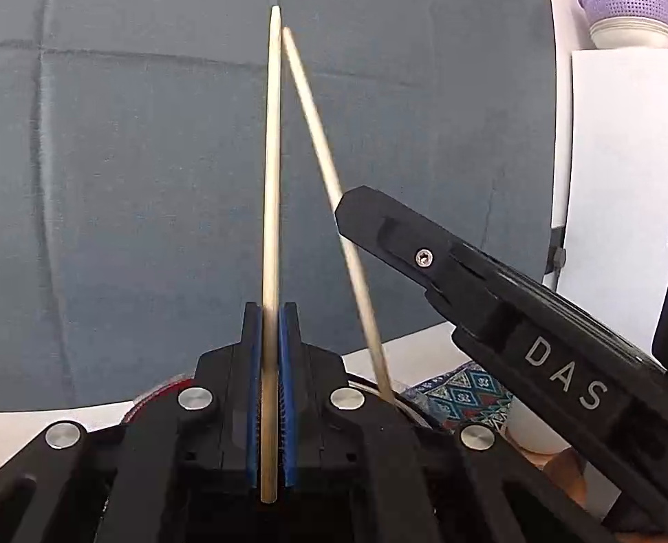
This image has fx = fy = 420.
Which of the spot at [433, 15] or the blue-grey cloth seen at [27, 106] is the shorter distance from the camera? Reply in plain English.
The blue-grey cloth seen at [27, 106] is the nearer one.
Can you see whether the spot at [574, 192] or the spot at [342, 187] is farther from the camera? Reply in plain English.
The spot at [574, 192] is the farther one.
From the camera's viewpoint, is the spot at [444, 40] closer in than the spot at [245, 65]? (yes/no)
no
